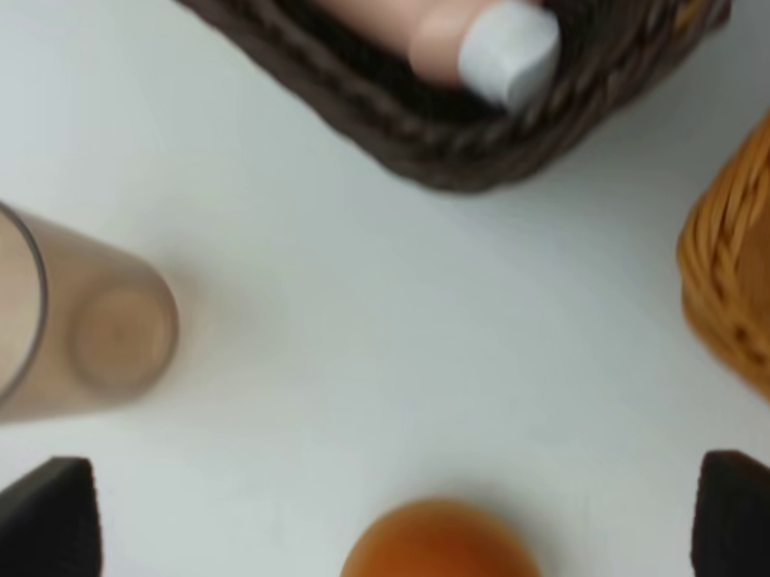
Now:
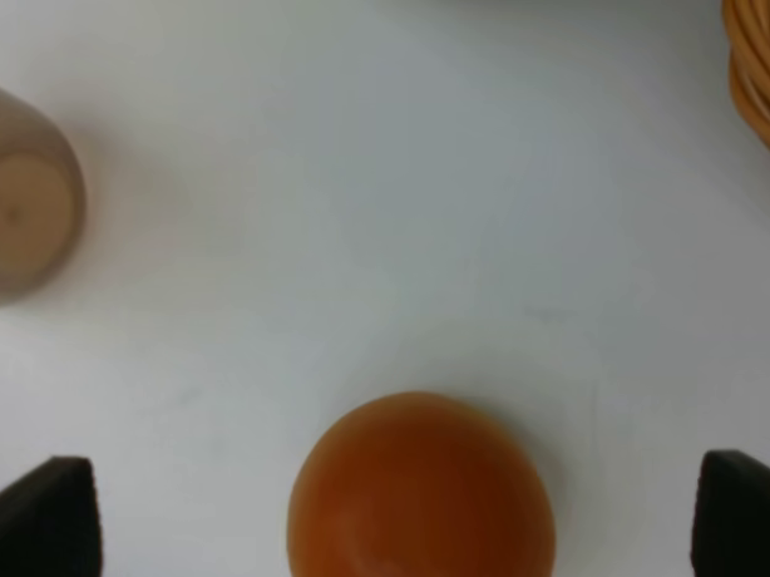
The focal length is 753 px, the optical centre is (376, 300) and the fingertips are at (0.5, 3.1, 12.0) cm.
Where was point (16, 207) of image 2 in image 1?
[121, 328]
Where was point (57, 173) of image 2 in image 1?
[155, 304]
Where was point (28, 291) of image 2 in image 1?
[130, 396]
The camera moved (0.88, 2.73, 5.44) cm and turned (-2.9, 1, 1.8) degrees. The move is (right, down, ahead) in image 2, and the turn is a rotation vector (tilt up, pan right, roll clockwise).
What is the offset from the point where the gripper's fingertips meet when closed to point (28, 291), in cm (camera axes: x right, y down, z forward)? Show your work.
In image 1: (130, 396)
Lens distortion: small
With the camera's turn undone = (130, 396) rotated by (2.9, -1, -1.8) degrees = (119, 366)
Parallax in x = 119 − 28 = 91 px
Pixels from centre = 119 − 376 = -257 px
Depth = (focal length × move right − pixels from centre × move ahead) ÷ parallax = (753 × 0.88 − (-257) × 5.44) ÷ 91 = (662.64 − (-1398.08)) ÷ 91 = 2060.72 ÷ 91 = 22.6 cm
Right of the camera = (x − centre x) × depth ÷ focal length = (28 − 376) × 22.6 ÷ 753 = -10.4 cm
Down from the camera = (y − centre y) × depth ÷ focal length = (291 − 300) × 22.6 ÷ 753 = -0.3 cm
Offset = (right, down, depth) − fingertips = (-10.4, -0.3, 22.6) − (0.5, 3.1, 12.0) = (-10.9, -3.4, 10.6) cm
Between the fingers? no
